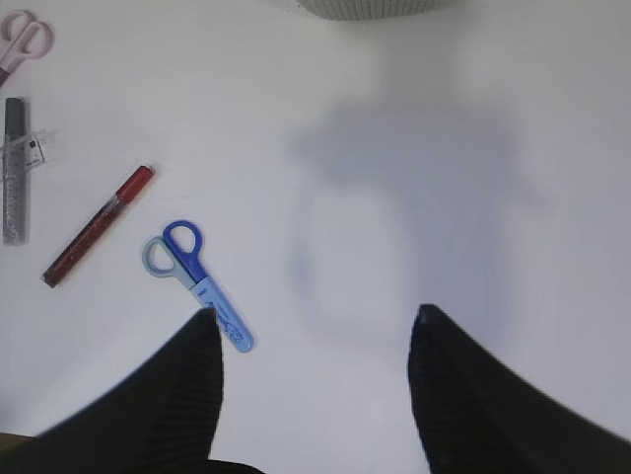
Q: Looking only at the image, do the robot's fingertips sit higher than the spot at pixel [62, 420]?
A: Yes.
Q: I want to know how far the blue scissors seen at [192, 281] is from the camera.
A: 15.6 in.
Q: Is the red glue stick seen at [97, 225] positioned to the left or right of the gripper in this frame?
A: Left.
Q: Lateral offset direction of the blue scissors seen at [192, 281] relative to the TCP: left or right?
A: Left.
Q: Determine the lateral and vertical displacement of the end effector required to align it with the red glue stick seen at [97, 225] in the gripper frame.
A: 7.0 in to the left; 4.0 in down.
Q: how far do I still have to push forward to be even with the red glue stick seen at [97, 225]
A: 10.8 in.
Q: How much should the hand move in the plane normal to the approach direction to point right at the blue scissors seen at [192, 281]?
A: 3.7 in to the left; 5.5 in down.
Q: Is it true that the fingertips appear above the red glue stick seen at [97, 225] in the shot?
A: No.
